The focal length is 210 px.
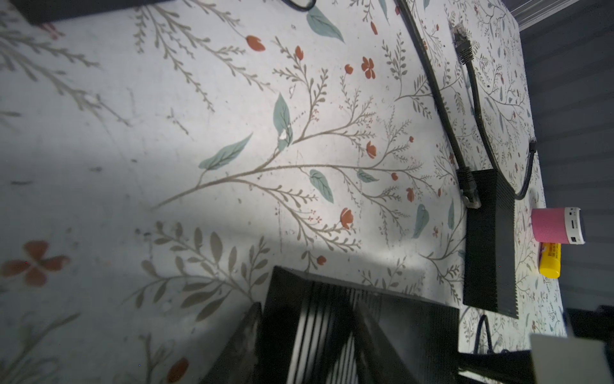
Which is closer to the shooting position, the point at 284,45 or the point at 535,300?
the point at 284,45

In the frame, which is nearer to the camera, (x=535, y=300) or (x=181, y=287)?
(x=181, y=287)

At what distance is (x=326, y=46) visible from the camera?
0.142 metres

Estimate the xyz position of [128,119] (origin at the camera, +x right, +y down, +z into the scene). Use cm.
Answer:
(-6.6, -2.5, 7.9)

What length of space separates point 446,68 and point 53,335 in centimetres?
35.0

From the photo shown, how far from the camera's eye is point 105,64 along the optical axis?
0.077 metres

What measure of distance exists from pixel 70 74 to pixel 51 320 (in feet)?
0.239

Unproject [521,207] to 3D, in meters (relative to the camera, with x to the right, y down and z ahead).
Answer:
(0.381, 0.025, 0.382)

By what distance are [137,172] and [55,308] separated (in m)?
0.044

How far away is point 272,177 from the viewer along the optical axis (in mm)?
110

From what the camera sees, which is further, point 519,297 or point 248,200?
point 519,297

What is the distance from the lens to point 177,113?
0.089 metres

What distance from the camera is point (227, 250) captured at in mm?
95

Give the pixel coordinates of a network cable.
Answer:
(468,186)

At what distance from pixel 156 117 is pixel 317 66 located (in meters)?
0.095

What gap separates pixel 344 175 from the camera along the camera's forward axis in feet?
0.458

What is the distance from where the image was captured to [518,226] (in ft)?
1.173

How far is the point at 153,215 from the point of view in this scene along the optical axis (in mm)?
81
